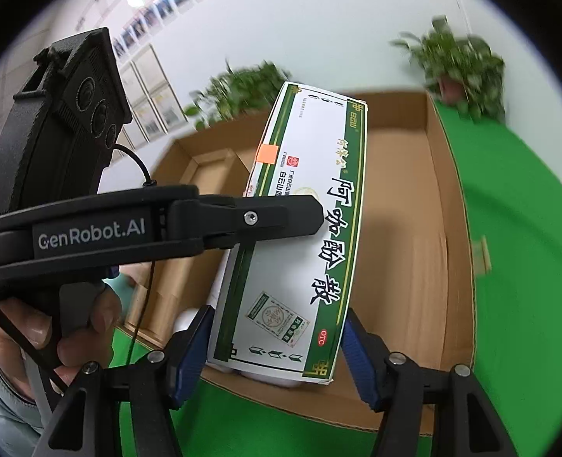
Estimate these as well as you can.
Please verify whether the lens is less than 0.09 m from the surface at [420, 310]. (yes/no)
No

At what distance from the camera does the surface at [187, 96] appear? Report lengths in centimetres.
About 114.7 cm

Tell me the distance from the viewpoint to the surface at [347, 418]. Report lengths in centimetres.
About 10.3 cm

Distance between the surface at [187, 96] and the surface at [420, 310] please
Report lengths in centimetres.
About 144.1 cm

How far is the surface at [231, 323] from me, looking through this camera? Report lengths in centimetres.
About 10.1 cm

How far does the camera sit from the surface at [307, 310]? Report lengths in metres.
About 0.105 m

